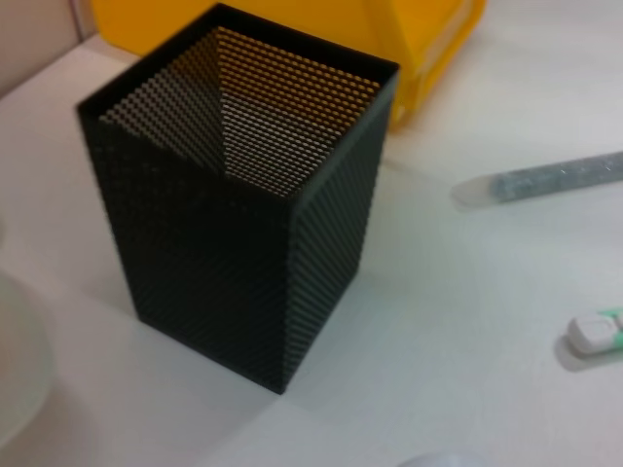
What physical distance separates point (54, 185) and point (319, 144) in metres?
0.149

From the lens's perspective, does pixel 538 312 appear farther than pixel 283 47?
Yes

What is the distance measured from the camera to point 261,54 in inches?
8.31

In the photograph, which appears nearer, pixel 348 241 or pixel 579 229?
pixel 348 241

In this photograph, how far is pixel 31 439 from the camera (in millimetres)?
216

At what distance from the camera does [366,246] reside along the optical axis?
27.8cm

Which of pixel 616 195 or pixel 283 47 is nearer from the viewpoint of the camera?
pixel 283 47

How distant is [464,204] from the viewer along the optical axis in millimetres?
298

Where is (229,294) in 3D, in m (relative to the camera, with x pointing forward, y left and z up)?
(0.194, 0.025, -0.019)

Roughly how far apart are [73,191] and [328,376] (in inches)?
6.23

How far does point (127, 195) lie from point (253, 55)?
0.230 ft

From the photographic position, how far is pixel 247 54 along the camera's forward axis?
0.214 meters

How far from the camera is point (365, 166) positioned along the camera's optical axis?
0.199 meters

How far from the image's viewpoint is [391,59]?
0.890ft

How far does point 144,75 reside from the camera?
18.6 centimetres

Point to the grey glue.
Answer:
(546,180)

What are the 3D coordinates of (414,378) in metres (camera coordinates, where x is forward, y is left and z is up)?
(0.236, -0.043, -0.056)

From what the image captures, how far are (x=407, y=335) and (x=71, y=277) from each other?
14.7 cm

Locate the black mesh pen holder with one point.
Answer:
[242,214]
